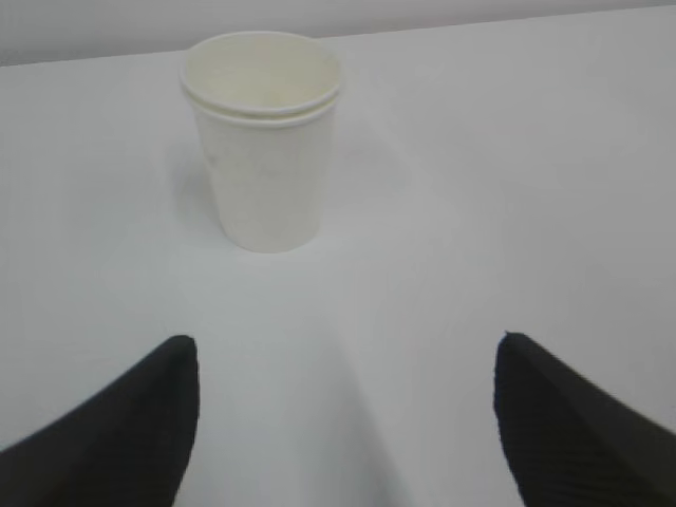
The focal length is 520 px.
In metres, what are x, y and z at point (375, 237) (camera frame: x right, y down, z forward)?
(0.020, 0.000, 0.279)

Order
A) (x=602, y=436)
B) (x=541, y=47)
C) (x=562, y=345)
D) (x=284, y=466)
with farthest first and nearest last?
(x=541, y=47) → (x=562, y=345) → (x=284, y=466) → (x=602, y=436)

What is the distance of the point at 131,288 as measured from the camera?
24.4 cm

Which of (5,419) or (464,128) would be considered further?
(464,128)

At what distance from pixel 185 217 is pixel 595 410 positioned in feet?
0.78

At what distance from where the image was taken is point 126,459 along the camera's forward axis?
0.256 feet

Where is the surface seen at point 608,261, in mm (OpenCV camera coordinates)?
(142, 13, 274)

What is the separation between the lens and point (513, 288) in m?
0.26

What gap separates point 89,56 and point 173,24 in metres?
0.07

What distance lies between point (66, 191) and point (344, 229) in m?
0.16

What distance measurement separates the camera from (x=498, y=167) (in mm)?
332

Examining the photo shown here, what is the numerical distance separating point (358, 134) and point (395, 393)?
0.19 m

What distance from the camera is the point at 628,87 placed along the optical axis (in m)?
0.42

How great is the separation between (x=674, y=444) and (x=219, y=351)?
17.9 centimetres

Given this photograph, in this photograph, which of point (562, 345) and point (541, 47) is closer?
point (562, 345)

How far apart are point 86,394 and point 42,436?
0.473 ft

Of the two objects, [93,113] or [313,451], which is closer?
[313,451]

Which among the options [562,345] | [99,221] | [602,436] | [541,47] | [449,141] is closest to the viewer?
[602,436]

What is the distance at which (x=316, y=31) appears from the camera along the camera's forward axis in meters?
0.48

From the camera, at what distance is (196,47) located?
22.6 centimetres

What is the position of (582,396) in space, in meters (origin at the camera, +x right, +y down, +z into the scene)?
(0.040, 0.026, 0.085)

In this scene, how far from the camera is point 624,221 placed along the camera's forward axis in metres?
0.30

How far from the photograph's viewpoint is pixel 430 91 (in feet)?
1.32
